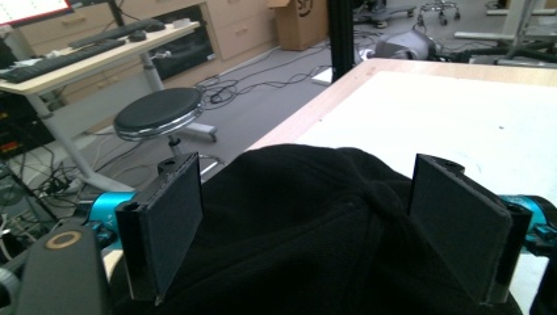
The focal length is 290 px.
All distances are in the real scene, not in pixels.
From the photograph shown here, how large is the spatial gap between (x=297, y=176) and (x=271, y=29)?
3.125m

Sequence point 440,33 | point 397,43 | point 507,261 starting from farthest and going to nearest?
point 440,33 > point 397,43 > point 507,261

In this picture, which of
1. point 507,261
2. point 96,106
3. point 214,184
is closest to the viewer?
point 507,261

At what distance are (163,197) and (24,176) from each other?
7.269 feet

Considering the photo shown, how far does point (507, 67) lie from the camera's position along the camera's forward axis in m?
0.482

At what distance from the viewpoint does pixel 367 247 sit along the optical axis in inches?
5.31

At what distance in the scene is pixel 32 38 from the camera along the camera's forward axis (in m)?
1.707

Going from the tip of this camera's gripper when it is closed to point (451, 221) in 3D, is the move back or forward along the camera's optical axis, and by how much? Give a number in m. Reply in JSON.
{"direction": "back", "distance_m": 0.030}

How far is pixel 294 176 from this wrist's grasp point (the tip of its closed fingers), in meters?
0.081

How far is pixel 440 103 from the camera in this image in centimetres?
39.1

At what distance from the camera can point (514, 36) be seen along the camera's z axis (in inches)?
82.82

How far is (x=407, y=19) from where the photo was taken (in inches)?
124.90

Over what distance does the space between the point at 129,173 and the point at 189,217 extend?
5.524 ft

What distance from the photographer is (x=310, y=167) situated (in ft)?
0.646

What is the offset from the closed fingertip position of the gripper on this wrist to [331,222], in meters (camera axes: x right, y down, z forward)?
(0.017, 0.026, 0.032)

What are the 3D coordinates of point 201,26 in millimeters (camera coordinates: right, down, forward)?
(-683, -1157, 2514)

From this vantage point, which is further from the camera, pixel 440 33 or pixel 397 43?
pixel 440 33

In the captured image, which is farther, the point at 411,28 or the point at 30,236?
the point at 411,28

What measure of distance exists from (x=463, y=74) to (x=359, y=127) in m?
0.274

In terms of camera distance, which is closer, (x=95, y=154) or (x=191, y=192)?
(x=191, y=192)

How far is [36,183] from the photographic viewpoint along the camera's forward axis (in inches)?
63.74

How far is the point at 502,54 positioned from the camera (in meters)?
1.893

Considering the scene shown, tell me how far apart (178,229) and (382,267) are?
10.1cm

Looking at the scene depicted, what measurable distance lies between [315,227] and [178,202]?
79 millimetres

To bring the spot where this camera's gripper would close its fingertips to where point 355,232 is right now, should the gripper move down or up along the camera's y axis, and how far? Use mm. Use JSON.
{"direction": "down", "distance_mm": 30}

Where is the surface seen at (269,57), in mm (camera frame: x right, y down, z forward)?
(-90, -1024, 2906)

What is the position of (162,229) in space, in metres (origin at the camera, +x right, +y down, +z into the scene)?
(-0.030, 0.019, 0.074)
